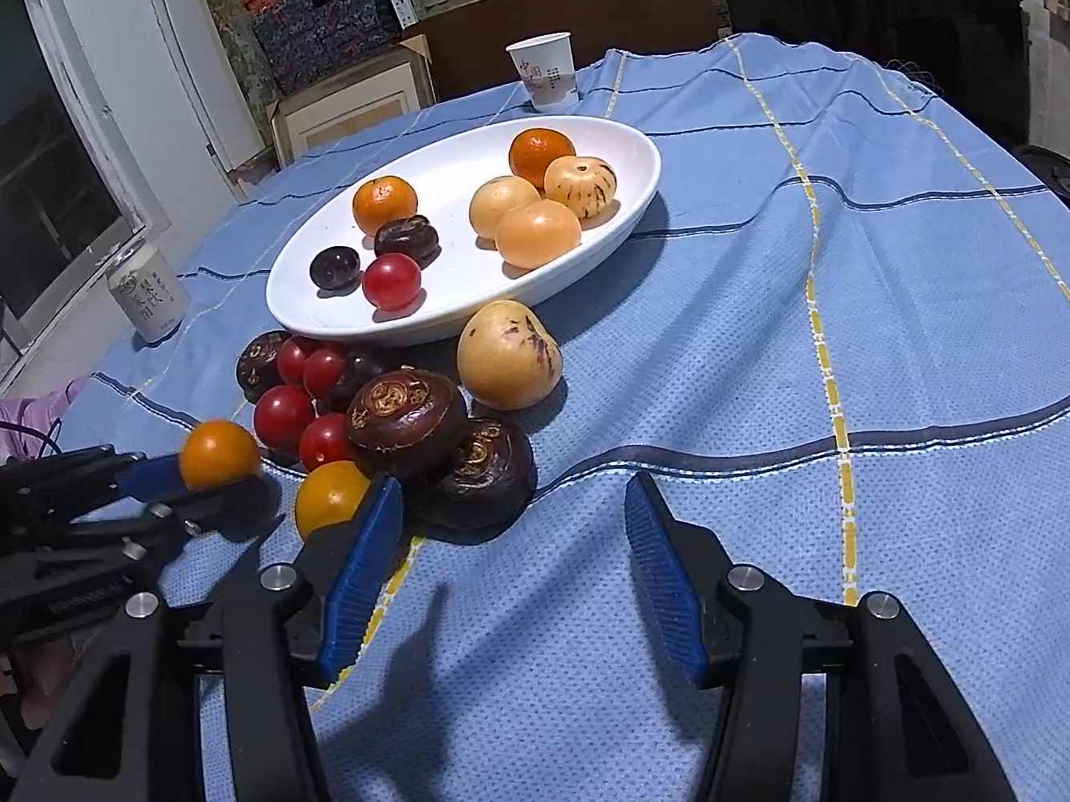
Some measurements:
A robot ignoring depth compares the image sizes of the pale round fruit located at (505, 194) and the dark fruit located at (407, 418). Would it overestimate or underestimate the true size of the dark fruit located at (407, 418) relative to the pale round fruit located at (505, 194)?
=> overestimate
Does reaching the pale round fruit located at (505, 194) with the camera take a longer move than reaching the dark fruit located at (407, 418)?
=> yes
